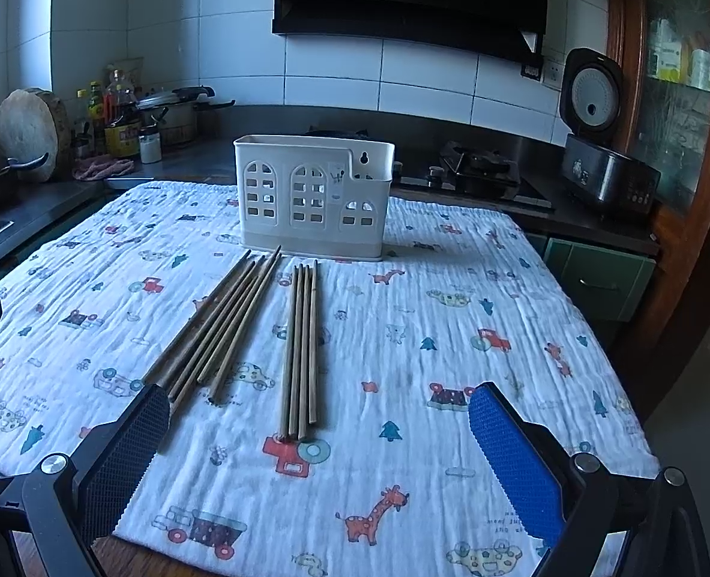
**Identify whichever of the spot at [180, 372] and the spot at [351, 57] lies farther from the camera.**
the spot at [351, 57]

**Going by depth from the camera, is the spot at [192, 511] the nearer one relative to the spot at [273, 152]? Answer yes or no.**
yes

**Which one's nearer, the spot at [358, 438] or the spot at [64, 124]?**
the spot at [358, 438]

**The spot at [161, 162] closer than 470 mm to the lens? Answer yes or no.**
no

